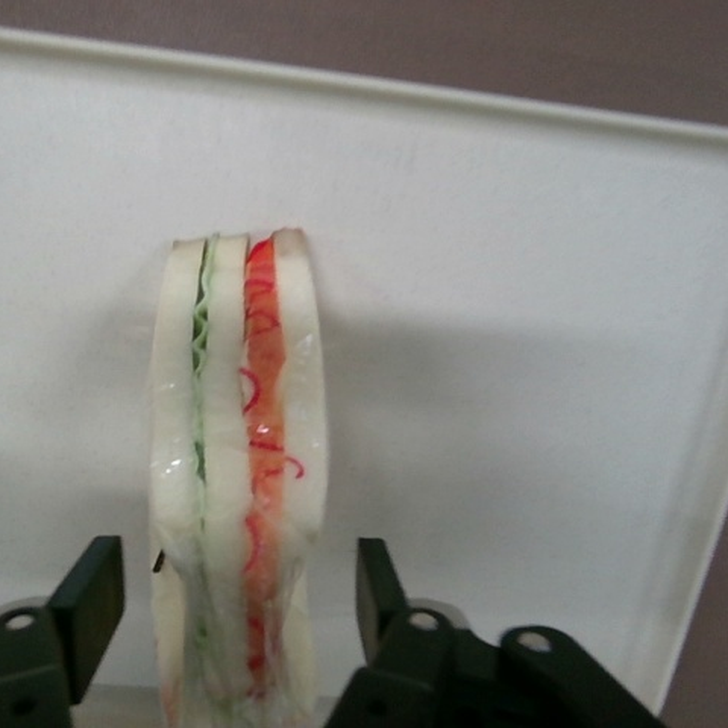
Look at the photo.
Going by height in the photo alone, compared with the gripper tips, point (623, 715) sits lower.
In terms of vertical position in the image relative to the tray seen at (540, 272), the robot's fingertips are further down.
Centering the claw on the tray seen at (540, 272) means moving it 4 inches right and 3 inches up.
